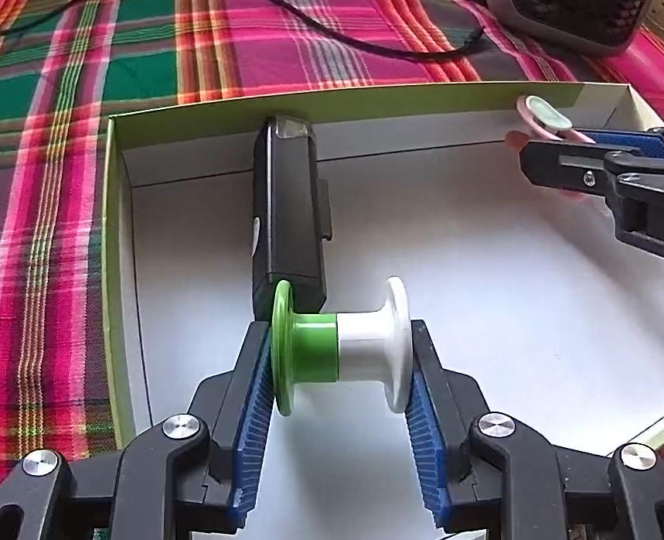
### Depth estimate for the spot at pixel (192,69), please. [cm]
20.7 centimeters

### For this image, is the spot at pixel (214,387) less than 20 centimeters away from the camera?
yes

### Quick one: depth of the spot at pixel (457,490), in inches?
2.8 inches

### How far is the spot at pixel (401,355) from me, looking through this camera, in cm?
10.7 centimeters

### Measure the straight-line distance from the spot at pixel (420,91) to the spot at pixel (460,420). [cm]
12.7 centimeters

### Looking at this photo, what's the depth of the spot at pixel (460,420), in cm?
8.4 centimeters

